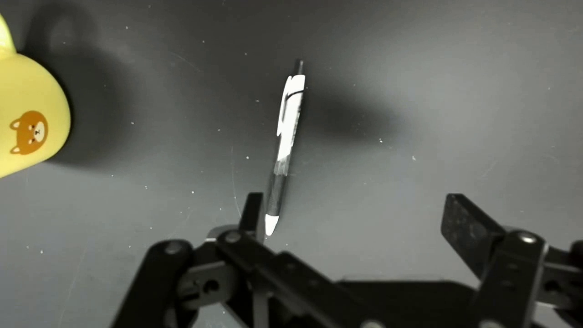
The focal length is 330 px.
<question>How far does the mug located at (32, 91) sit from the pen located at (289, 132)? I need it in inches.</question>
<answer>7.0 inches</answer>
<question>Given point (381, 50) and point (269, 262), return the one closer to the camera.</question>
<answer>point (269, 262)</answer>
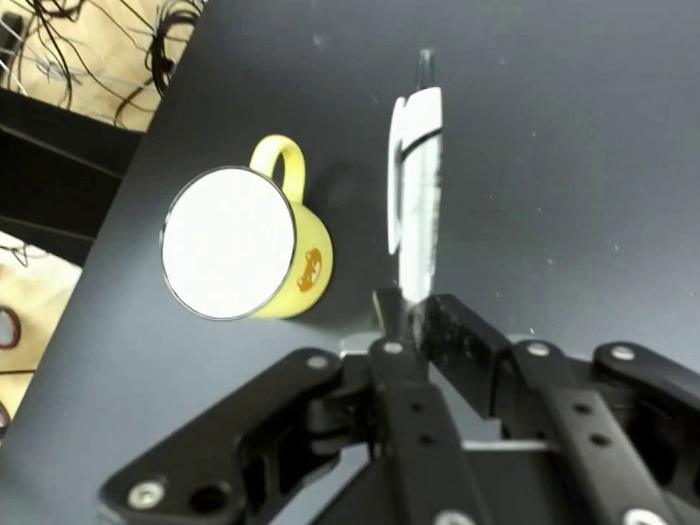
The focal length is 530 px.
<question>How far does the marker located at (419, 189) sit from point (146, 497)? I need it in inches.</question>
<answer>4.1 inches</answer>
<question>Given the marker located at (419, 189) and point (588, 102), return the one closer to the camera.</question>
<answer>the marker located at (419, 189)</answer>
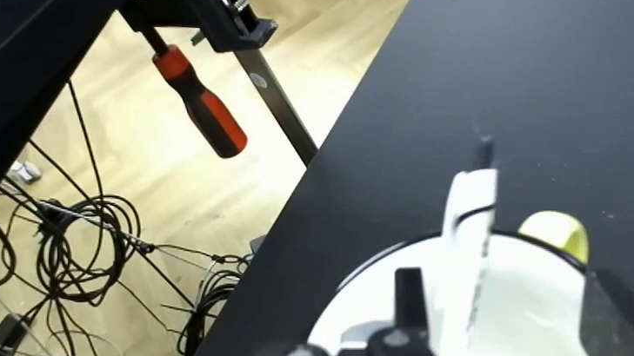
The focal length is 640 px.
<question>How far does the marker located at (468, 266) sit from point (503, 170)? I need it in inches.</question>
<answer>7.1 inches</answer>
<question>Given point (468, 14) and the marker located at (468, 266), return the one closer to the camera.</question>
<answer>the marker located at (468, 266)</answer>
